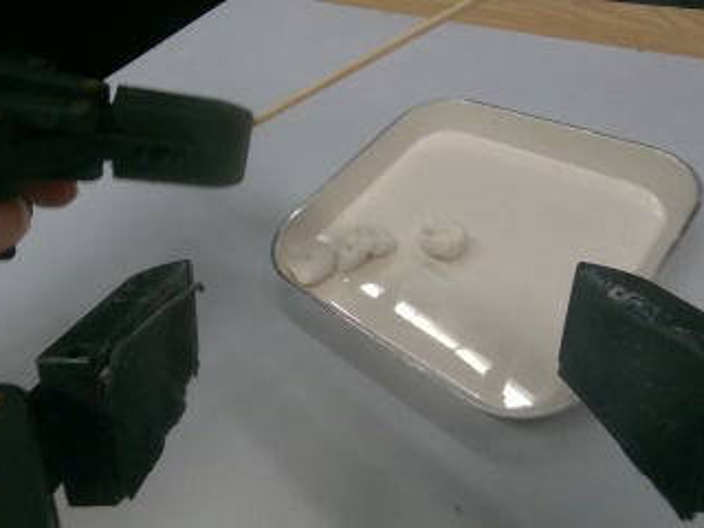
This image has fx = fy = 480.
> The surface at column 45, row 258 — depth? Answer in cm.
29.1 cm
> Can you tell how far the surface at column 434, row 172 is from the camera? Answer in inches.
10.5 in
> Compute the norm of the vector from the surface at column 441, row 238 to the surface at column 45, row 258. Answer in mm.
243 mm
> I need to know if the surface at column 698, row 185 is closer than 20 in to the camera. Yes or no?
Yes
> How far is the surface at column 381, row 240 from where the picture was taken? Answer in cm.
24.0 cm
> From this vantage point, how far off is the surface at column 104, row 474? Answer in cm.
6.4 cm
